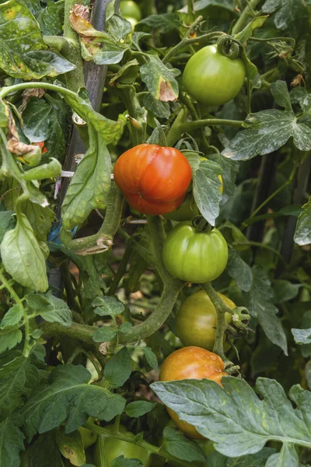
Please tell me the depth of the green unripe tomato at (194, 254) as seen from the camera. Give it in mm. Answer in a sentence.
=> I'd say 824 millimetres.
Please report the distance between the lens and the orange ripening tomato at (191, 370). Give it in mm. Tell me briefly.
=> 841 millimetres, roughly.
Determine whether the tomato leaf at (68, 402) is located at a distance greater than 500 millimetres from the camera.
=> Yes.
